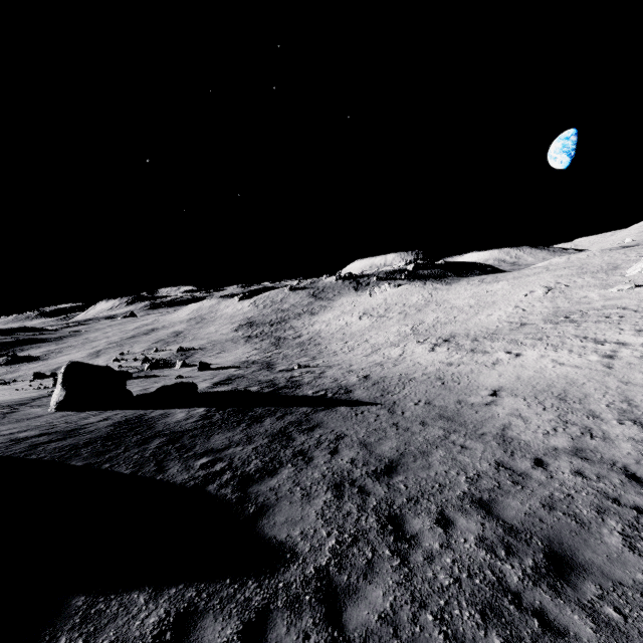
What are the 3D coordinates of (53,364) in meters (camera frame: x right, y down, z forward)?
(-56.32, 8.98, 67.62)

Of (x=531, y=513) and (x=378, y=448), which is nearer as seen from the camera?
(x=531, y=513)

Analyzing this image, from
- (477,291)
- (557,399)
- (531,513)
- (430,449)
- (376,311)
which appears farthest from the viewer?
(376,311)

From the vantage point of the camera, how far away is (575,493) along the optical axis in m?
7.50

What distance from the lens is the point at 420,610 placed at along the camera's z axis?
15.7 feet

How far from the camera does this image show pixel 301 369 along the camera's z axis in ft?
90.7

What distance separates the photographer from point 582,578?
5.25 metres

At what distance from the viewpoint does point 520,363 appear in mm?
19297

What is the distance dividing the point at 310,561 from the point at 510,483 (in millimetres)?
5465

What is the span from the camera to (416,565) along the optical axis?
5648 mm

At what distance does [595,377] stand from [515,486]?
34.5ft

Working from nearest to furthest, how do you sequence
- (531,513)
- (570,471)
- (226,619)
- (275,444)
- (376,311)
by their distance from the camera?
(226,619) → (531,513) → (570,471) → (275,444) → (376,311)

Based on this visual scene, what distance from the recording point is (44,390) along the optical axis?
31.8 meters

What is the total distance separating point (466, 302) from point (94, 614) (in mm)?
49719

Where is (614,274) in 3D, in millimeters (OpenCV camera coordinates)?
(33107, -5281, 36344)

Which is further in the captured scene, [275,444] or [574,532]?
[275,444]

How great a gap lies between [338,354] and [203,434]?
25690mm

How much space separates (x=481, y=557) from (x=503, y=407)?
893 cm

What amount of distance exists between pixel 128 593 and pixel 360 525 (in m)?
4.20

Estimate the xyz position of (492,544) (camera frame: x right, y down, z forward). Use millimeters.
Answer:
(3236, 4204, 6074)

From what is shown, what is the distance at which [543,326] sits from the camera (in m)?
27.3

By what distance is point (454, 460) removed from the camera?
9.43 metres

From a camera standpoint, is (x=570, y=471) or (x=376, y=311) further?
(x=376, y=311)
